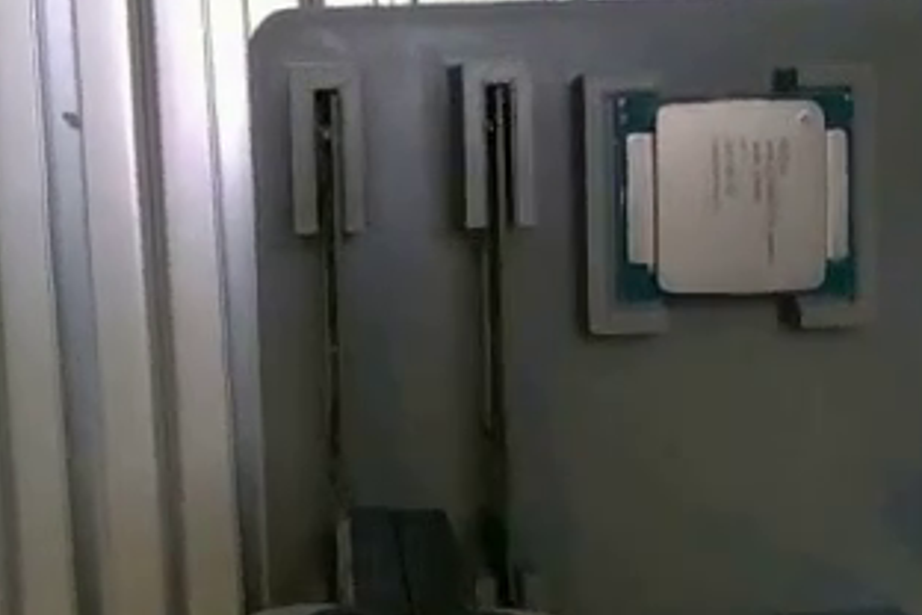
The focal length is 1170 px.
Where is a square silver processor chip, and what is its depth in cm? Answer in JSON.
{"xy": [740, 217], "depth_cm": 25.2}
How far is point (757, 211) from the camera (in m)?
0.252
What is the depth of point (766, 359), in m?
0.267
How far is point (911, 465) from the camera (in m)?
0.268
